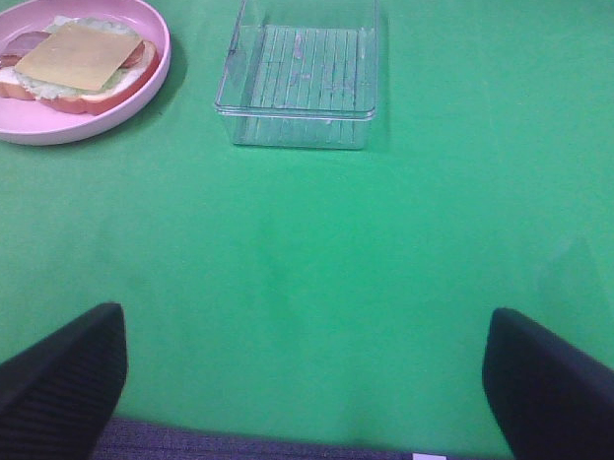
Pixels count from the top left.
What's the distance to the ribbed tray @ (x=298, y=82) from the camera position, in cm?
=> 46.5
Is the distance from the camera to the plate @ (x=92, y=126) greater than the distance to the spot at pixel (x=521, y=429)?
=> yes
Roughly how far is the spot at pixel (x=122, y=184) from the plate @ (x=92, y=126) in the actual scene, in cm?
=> 5.7
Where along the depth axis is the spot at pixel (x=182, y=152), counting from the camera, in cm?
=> 42.9
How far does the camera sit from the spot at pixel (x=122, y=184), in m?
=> 0.414
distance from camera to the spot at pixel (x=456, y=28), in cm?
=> 49.2
